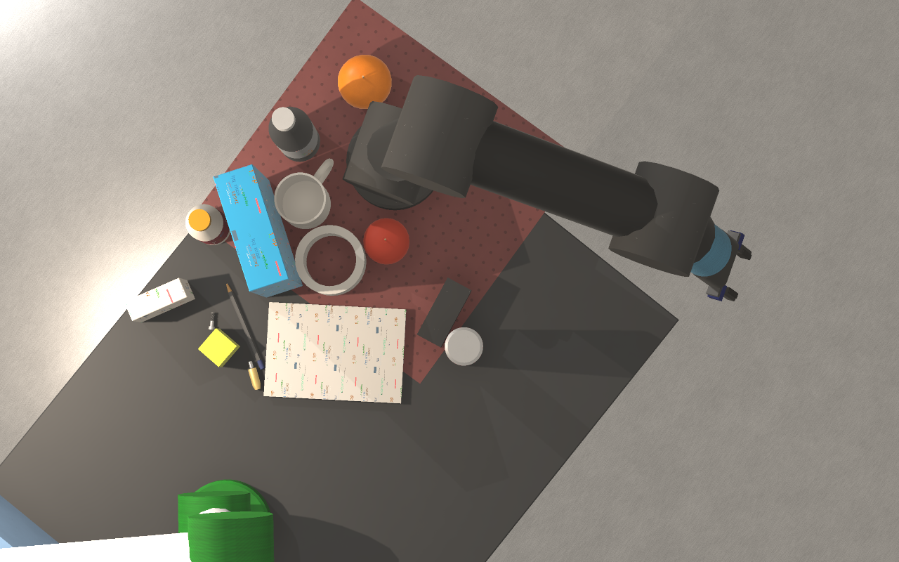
Less than 1.2 m between the lens and the bottle at pixel (207, 225)?
Answer:
No.
What's the range from the camera to the spot at (515, 415) in metres? Round it.
Answer:
2.5 m.
Is the mug at pixel (304, 197) at less than 1 m from the camera?
Answer:
No.
Identify whichever of the plug at pixel (254, 376) and the spot at (652, 197) lies farther from the camera.
Answer:
The plug at pixel (254, 376).
From the camera's viewpoint, is the spot at (366, 320) closer in than the spot at (192, 201)?
Answer:
Yes.
Give me the range from the camera to the spot at (447, 415). In metres, please. Round it.
Answer:
2.5 m.
Now find how far the mug at pixel (304, 197) is from the spot at (447, 415). In metres, please. Round it.
Answer:
0.4 m.
